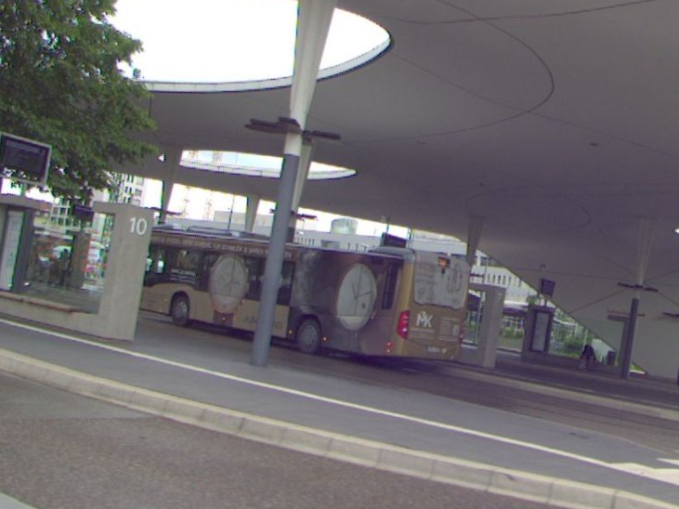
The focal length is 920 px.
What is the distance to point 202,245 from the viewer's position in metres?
29.1

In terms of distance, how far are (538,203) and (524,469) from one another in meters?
29.5

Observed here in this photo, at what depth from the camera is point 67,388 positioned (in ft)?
38.0

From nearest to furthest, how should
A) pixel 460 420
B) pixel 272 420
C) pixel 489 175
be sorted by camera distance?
pixel 272 420
pixel 460 420
pixel 489 175

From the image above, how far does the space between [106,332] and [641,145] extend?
48.3ft

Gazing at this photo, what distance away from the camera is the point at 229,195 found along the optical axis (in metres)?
56.0

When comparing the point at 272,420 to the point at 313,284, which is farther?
the point at 313,284

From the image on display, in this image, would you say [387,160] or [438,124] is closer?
[438,124]

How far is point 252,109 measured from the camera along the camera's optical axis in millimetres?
32352

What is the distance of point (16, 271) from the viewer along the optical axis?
21642 mm

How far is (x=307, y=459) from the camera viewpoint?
884 centimetres

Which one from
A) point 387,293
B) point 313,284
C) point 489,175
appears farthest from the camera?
point 489,175

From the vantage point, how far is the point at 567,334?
41.1 meters

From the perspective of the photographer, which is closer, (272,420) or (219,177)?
(272,420)

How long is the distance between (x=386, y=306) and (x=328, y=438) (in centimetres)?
1436

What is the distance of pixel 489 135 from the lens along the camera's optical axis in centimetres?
2711

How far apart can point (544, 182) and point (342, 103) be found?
8509 mm

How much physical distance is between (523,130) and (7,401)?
60.0 feet

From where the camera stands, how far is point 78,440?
863cm

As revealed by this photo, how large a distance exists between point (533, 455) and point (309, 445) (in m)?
2.55

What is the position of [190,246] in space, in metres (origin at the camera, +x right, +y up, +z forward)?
(-4.44, 0.19, 29.57)

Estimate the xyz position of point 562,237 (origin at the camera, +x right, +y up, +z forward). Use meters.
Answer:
(11.49, 0.90, 46.29)

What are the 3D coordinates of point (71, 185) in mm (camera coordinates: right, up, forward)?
(-6816, 1672, 25656)
